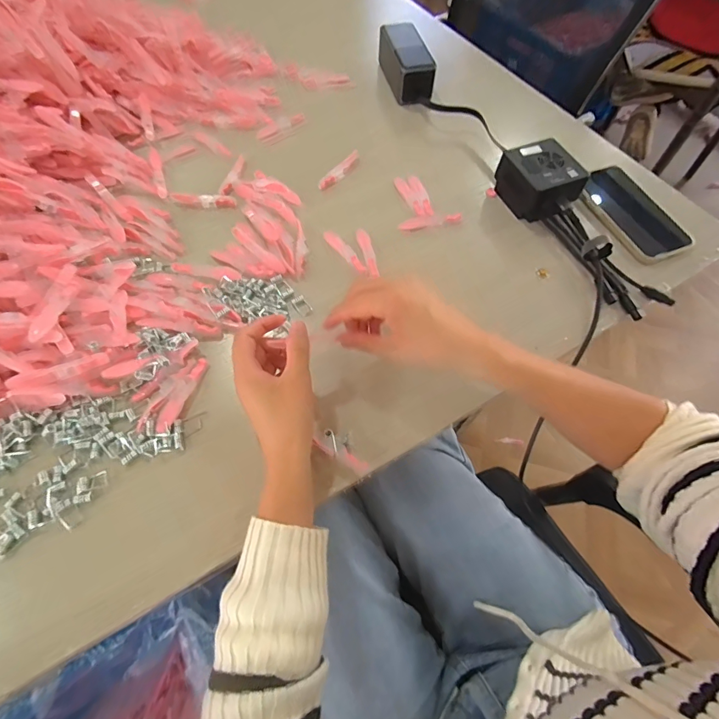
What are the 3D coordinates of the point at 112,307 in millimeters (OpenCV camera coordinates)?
(-243, -51, 393)

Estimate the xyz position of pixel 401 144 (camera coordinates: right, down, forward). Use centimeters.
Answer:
(5.9, -30.3, 56.3)

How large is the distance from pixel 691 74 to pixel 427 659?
1601mm

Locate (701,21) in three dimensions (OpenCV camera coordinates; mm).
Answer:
(901, -891, 1053)

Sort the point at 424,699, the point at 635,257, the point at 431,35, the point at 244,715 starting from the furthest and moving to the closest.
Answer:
the point at 431,35
the point at 635,257
the point at 424,699
the point at 244,715

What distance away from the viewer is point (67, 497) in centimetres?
32.9

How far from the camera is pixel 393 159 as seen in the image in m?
0.549

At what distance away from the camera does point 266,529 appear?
282 mm

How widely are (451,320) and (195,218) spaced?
1.127ft

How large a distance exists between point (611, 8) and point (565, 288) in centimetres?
181.0

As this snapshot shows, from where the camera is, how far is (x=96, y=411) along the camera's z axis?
0.362 metres

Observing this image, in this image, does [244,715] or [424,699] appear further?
[424,699]

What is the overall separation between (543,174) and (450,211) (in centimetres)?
10.7

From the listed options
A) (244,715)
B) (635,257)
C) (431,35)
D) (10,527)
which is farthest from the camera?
(431,35)

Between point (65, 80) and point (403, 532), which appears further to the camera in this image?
point (65, 80)

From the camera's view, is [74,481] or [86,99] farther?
[86,99]

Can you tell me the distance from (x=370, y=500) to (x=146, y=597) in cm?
21.0

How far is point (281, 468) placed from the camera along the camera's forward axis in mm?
297

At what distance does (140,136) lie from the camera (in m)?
0.540

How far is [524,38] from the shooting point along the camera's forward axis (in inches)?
53.62

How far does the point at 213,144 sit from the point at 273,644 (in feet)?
1.874

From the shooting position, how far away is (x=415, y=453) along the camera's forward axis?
40.4 centimetres

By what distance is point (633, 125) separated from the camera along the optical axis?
4.814 feet
